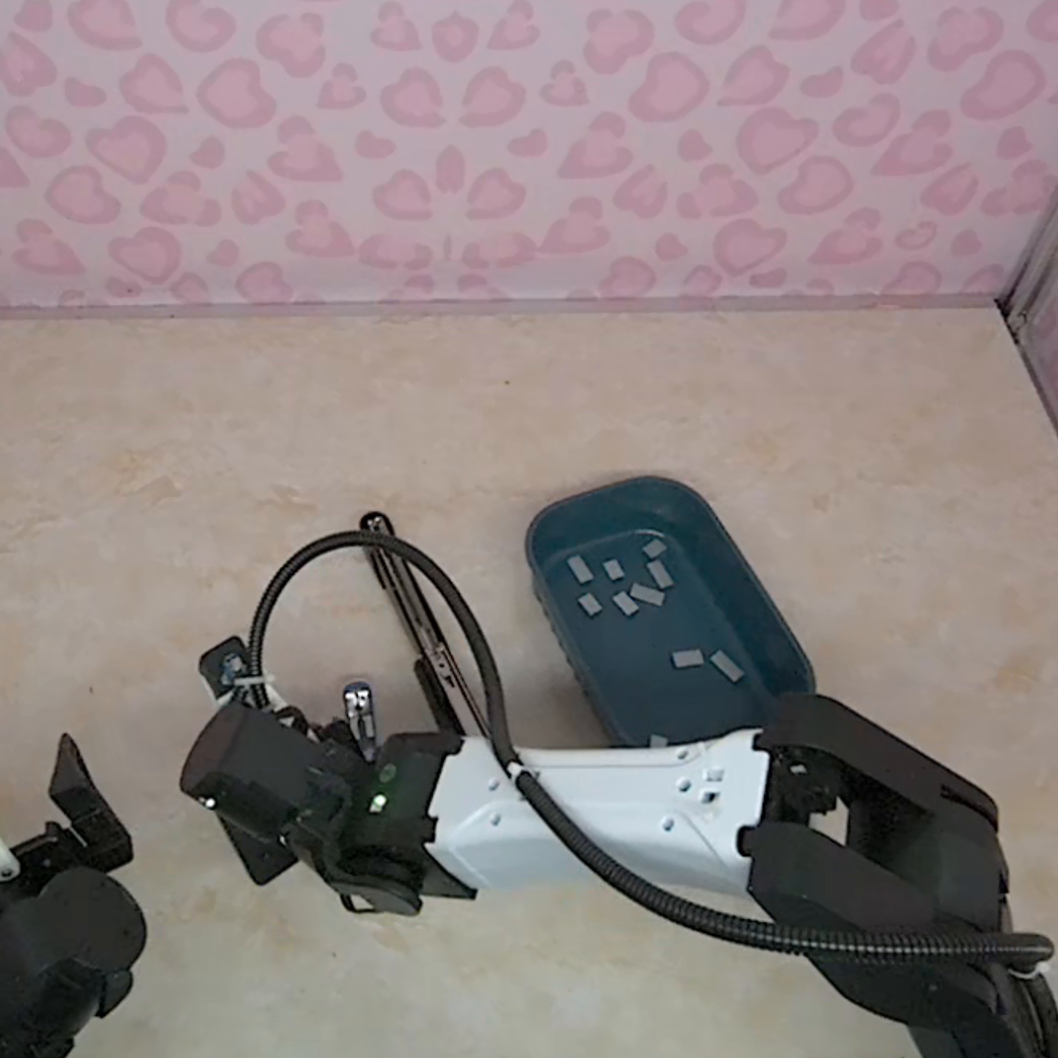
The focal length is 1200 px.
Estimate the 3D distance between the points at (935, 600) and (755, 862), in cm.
62.2
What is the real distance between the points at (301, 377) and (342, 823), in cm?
59.5
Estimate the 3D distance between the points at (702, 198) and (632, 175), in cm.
7.9
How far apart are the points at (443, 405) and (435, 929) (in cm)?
49.0
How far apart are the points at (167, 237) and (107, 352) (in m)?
0.132
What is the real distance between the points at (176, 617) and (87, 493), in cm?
16.1
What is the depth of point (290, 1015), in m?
0.813
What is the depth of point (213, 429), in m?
1.136
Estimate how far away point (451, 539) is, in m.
1.053
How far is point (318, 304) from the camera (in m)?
1.269
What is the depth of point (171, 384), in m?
1.188
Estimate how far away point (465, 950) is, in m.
0.836
